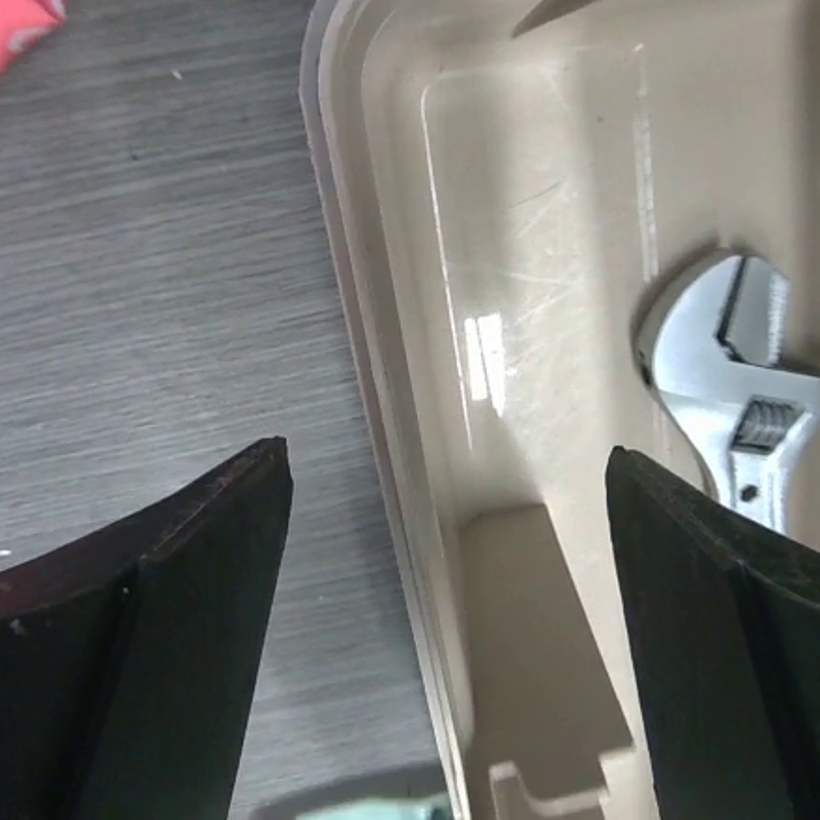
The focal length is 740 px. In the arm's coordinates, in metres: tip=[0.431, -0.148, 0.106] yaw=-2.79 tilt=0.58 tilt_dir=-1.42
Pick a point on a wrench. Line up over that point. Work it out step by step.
Wrench: pixel (746, 409)
Spot straight below the gripper: (415, 347)
Gap right in the image: about 0.103 m
Gap up in the image: about -0.018 m
Image right, in the arm's axes = (cos(yaw), sin(yaw)) = (cos(-2.79), sin(-2.79)) = (-0.939, -0.344)
Image up, in the arm's axes = (-sin(yaw), cos(yaw)) = (0.344, -0.939)
Move = gap right * image right + gap up * image up = 0.103 * (-0.939, -0.344) + (-0.018) * (0.344, -0.939) = (-0.103, -0.019) m
Target = tip + move = (0.431, -0.148) + (-0.103, -0.019) = (0.328, -0.167) m
Length of the move = sqrt((-0.103)^2 + (-0.019)^2) = 0.105 m
Lined up before moving (within 0.02 m)? 0.105 >= 0.02, so no
